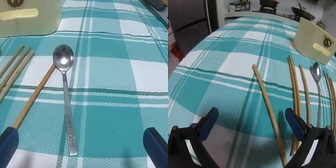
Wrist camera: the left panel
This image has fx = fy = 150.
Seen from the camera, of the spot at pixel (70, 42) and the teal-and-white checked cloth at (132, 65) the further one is the spot at pixel (70, 42).
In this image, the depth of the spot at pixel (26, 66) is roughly 250 mm.
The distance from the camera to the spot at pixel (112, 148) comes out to 157 mm.
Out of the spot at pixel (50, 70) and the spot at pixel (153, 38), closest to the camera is the spot at pixel (50, 70).
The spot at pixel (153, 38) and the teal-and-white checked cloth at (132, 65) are 135 mm apart.
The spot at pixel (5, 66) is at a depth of 244 mm.
